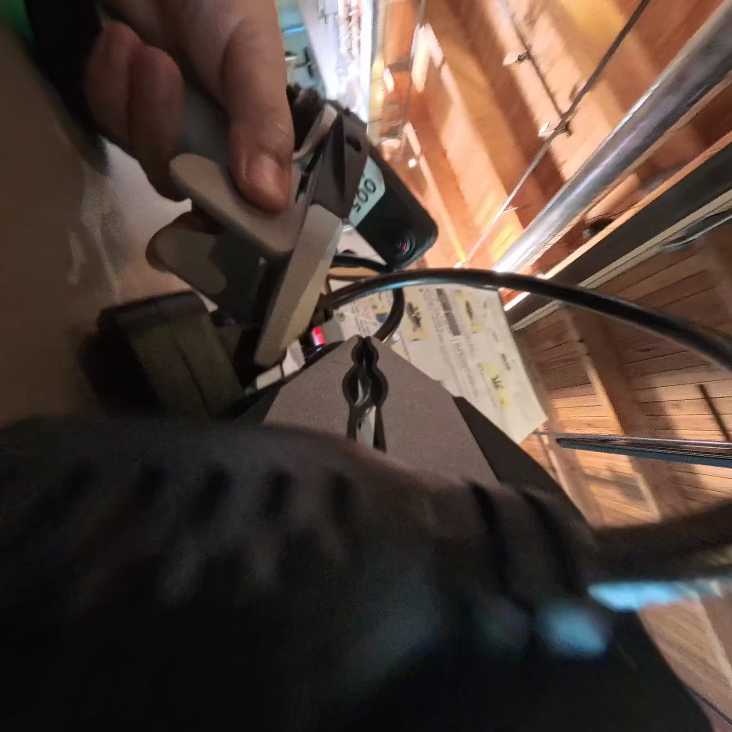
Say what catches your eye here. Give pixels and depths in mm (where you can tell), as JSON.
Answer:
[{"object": "dark block", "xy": [166, 348], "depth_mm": 85}, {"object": "thin black cord", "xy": [554, 293]}, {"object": "printed sheet", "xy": [475, 356], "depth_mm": 497}, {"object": "bench", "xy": [39, 237], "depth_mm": 91}]

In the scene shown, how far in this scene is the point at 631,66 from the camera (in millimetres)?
2108

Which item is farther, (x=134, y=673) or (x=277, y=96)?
(x=277, y=96)

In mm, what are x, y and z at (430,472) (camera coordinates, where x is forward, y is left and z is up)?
(72, -15, -25)

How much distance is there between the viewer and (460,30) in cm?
368.4

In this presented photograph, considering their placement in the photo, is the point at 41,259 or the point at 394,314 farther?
the point at 394,314

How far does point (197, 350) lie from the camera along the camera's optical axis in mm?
89

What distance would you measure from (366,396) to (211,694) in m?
0.127

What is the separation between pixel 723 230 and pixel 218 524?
3021 mm

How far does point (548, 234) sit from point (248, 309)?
9.516 feet

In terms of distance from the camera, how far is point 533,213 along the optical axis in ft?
10.708

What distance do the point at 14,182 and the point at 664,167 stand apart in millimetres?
2961

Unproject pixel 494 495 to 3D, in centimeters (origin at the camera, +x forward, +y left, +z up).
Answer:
(6.7, -2.8, -2.8)

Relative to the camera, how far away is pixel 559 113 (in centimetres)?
277.1

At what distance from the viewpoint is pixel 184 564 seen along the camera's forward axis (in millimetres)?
55

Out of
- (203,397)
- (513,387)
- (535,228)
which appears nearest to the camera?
(203,397)

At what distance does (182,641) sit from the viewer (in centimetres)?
4.3

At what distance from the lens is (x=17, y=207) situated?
0.087 metres
